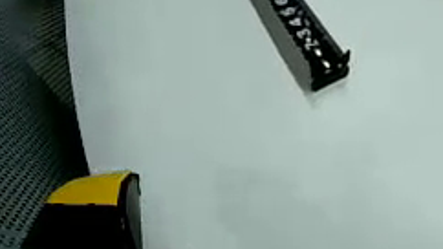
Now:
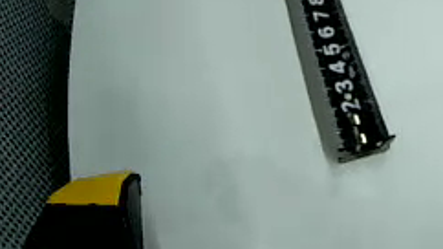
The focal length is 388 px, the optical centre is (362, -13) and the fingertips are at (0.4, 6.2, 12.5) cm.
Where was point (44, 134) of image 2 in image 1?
[45, 136]
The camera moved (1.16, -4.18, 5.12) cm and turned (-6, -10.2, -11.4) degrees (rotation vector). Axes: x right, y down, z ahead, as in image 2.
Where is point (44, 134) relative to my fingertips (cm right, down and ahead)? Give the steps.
Same point in image 1: (45, 136)
Lens distortion: too large to triangulate
Depth by eye ≈ 14.2 cm
Right of the camera ≈ -16.7 cm
Down from the camera ≈ 7.7 cm
From the fingertips = (right, down, depth) - fingertips = (-16.7, 7.7, 14.2) - (0.4, 6.2, 12.5) = (-17.1, 1.5, 1.7) cm
If I closed now, would that point be between the fingertips? no
